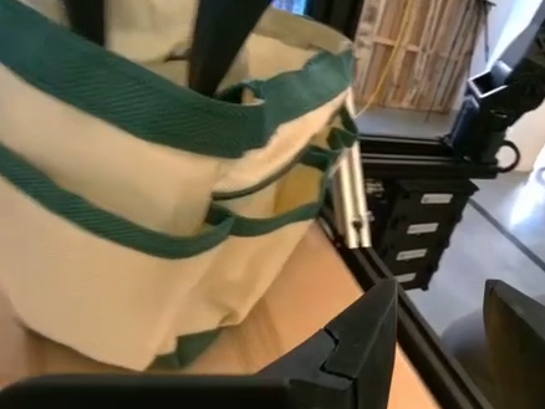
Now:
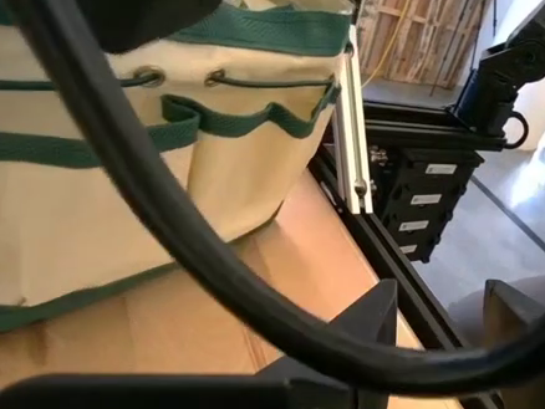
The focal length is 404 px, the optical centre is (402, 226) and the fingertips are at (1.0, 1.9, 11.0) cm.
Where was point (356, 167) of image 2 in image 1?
[353, 203]
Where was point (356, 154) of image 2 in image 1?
[353, 192]
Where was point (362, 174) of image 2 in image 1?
[359, 209]
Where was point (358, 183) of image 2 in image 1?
[356, 218]
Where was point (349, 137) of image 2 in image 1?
[345, 176]
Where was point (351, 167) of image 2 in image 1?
[348, 204]
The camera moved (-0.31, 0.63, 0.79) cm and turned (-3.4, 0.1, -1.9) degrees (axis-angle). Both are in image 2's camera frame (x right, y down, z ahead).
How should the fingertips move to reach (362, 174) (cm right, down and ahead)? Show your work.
Match in image 1: (359, 209)
Lens distortion: small
With the camera's turn undone = (359, 209) rotated by (3.4, -0.1, 1.9) degrees = (359, 183)
Parallax in y = 183 - 174 = 9 px, too small to triangulate
Depth by eye ≈ 32.0 cm
Right of the camera = (x - centre x) * depth / focal length = (362 - 402) * 32.0 / 404 = -3.2 cm
Down from the camera = (y - centre y) * depth / focal length = (174 - 226) * 32.0 / 404 = -4.1 cm
Offset = (right, down, depth) - fingertips = (-3.2, -4.1, 32.0) - (1.0, 1.9, 11.0) = (-4.2, -6.0, 21.0) cm
If I closed now, would that point be between the fingertips? no
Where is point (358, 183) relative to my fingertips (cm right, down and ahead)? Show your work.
Match in image 1: (356, 218)
Lens distortion: small
With the camera's turn undone = (356, 218) rotated by (3.4, -0.1, 1.9) degrees = (356, 192)
Parallax in y = 192 - 183 = 9 px, too small to triangulate
Depth by eye ≈ 32.3 cm
Right of the camera = (x - centre x) * depth / focal length = (358 - 402) * 32.3 / 404 = -3.5 cm
Down from the camera = (y - centre y) * depth / focal length = (183 - 226) * 32.3 / 404 = -3.4 cm
Offset = (right, down, depth) - fingertips = (-3.5, -3.4, 32.3) - (1.0, 1.9, 11.0) = (-4.5, -5.3, 21.3) cm
If I closed now, would that point be between the fingertips? no
